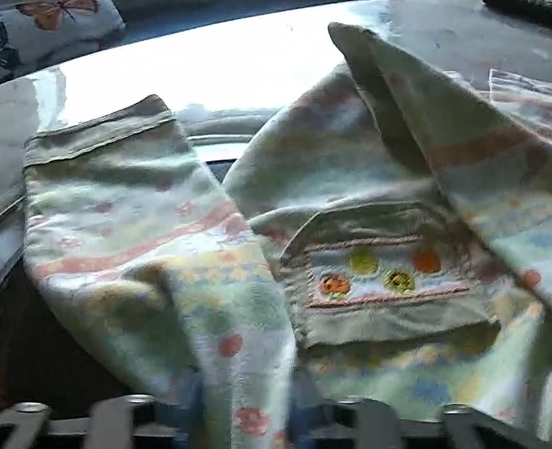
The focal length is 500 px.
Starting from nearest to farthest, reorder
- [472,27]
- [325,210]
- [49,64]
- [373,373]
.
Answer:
1. [373,373]
2. [325,210]
3. [472,27]
4. [49,64]

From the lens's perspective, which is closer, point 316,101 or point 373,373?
point 373,373

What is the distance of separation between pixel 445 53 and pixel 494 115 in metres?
0.164

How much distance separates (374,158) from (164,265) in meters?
0.138

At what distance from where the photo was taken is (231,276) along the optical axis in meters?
0.188

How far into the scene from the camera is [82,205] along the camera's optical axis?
0.857ft

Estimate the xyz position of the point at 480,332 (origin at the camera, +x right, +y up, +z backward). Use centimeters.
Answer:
(8.1, -4.1, -18.2)

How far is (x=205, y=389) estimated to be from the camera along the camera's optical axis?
15.4cm

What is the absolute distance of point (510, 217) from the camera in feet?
0.725

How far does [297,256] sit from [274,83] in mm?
178

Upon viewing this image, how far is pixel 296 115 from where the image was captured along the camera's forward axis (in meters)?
0.287

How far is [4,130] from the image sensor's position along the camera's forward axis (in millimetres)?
346

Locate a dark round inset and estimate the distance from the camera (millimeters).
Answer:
(19, 323), 206 millimeters

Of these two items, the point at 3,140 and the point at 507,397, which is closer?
the point at 507,397

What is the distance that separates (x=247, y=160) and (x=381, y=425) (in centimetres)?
19.3

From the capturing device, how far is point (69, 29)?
129.0 cm

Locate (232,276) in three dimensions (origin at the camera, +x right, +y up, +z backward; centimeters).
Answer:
(-1.6, -2.0, -18.8)

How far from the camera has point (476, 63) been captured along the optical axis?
1.223 ft
